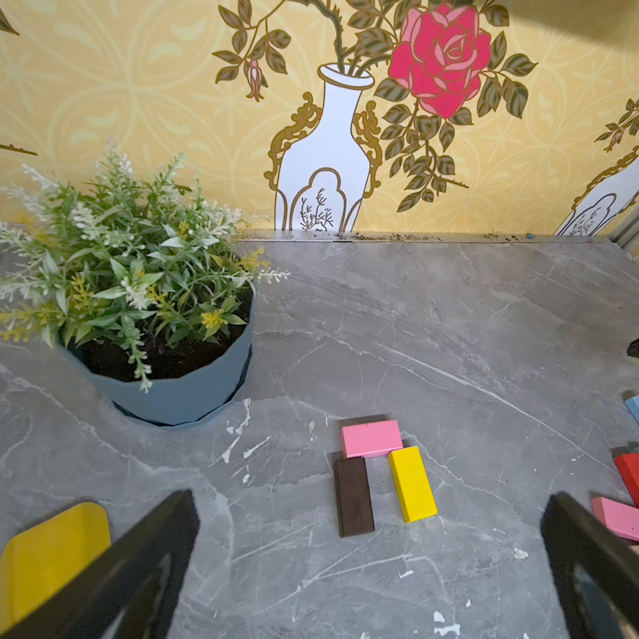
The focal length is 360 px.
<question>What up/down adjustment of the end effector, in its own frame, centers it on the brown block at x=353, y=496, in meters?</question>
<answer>0.203 meters down</answer>
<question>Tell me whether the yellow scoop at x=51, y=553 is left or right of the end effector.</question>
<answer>left</answer>
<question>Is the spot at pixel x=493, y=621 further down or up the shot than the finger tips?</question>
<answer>down</answer>
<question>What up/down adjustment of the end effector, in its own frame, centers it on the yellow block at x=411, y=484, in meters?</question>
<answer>0.210 meters down</answer>
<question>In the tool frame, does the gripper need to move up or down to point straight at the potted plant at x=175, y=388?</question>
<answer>down</answer>
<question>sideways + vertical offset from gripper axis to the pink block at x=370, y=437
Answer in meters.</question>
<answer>0.008 meters to the right and 0.184 meters down</answer>
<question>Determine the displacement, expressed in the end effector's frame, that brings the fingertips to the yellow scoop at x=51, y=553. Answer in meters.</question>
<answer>0.221 meters to the left, 0.172 meters down and 0.090 meters forward</answer>
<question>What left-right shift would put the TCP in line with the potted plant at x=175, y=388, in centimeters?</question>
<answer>12.7 centimeters to the left</answer>
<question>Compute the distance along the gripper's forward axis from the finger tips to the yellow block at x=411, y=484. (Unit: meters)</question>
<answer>0.173 meters</answer>
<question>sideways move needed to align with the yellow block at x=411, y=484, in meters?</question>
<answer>0.047 meters to the right</answer>
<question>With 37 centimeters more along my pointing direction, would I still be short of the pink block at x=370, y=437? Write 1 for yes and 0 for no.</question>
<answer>0</answer>
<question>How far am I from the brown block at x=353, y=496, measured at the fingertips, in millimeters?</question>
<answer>256 millimeters</answer>
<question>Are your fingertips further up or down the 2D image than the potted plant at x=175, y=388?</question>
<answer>down</answer>
